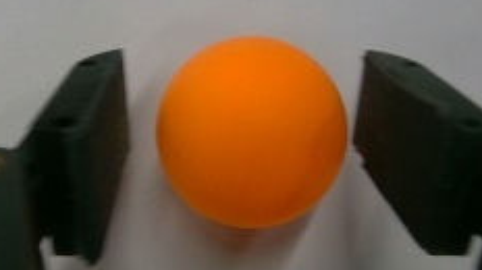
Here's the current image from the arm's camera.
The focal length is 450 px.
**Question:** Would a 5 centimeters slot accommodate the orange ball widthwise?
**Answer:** Yep.

